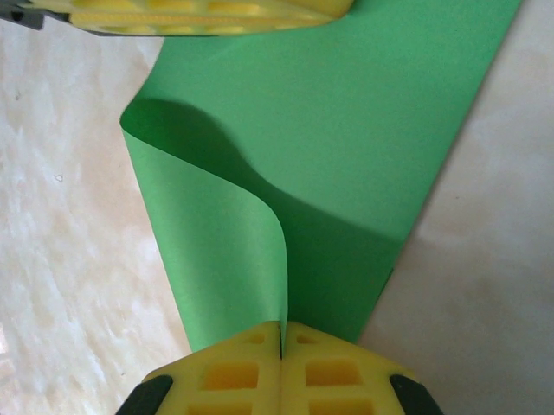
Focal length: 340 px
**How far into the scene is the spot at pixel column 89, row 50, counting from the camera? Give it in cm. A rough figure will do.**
Approximately 14 centimeters.

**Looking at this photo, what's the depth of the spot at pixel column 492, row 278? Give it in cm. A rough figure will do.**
I'd estimate 7 centimeters.

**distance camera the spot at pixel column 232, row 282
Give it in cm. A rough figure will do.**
Roughly 10 centimeters.

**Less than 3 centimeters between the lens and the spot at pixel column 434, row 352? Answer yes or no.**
No.

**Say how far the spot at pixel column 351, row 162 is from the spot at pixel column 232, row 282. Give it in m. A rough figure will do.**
About 0.05 meters apart.

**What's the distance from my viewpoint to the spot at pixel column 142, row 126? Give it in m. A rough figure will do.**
That's 0.11 meters.

